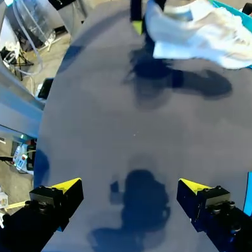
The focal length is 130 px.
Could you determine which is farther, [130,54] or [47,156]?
[130,54]

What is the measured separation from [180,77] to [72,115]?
0.335 metres

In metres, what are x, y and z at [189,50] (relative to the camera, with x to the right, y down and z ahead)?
(0.120, -0.148, 0.204)

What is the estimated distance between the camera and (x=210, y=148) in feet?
0.932

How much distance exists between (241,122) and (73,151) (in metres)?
0.489

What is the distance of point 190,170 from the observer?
0.277m

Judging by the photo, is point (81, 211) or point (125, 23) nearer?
point (81, 211)

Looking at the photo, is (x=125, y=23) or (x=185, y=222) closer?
(x=185, y=222)

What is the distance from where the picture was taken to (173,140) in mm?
303

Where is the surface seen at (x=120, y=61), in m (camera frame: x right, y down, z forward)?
(-0.019, -0.208, 0.394)

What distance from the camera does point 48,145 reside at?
0.345 m

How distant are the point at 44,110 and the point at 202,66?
543 mm

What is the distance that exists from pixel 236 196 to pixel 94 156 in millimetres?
408

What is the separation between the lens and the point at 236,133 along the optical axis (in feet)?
0.924

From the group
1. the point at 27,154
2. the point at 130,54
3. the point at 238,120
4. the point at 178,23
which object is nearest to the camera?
the point at 178,23

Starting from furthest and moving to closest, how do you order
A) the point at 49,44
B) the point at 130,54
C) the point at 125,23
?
the point at 49,44 → the point at 125,23 → the point at 130,54

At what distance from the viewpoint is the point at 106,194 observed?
0.943 ft

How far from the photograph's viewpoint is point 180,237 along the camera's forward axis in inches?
8.90

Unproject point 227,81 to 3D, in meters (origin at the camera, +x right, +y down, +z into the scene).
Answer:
(0.331, -0.152, 0.328)

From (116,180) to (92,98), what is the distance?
231 mm

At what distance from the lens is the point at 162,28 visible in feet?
0.602

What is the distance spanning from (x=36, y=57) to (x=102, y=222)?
2571 mm

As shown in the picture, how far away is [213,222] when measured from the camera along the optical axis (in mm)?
45
